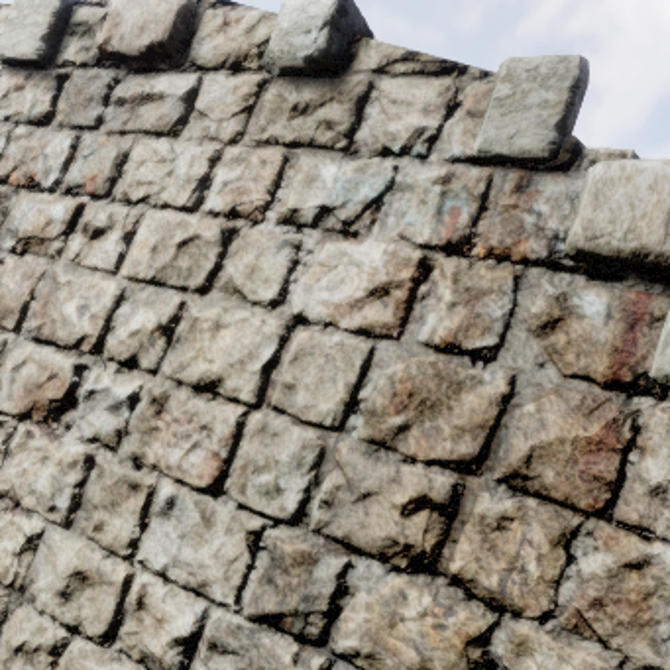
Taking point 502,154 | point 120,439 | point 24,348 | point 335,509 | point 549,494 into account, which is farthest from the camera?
point 24,348

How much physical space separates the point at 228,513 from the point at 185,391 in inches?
23.8

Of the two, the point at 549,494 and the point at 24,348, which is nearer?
the point at 549,494

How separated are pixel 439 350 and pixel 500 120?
100 centimetres

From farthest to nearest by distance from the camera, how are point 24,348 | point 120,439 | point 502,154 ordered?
point 24,348 → point 120,439 → point 502,154

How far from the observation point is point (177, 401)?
2897 mm

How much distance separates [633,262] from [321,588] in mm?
1713

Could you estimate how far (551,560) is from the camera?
220 cm

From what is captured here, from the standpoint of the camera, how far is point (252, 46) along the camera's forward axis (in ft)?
11.2

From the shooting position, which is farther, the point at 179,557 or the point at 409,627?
the point at 179,557

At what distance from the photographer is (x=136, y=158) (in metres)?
3.48

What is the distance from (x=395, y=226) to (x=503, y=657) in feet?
5.75

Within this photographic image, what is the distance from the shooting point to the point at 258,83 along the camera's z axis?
332 centimetres

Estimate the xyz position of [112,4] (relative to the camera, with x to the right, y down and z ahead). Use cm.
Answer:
(-130, -191, 373)

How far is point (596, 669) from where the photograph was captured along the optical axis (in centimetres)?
207

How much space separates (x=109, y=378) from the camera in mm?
3076

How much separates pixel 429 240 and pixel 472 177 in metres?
0.32

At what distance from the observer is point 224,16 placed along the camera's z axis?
352 centimetres

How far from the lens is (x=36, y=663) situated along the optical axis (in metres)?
2.85

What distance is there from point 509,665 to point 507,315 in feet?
4.20

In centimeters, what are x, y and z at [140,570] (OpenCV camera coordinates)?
(-90, 109, 277)

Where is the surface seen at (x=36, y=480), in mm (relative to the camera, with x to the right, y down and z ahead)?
(-1544, 753, 3118)
